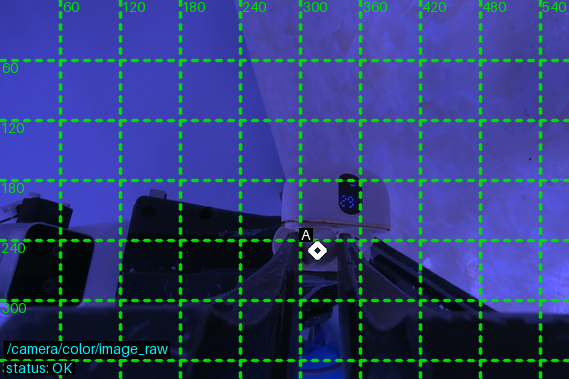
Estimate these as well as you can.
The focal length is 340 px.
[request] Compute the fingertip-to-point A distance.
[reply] 0.8 cm
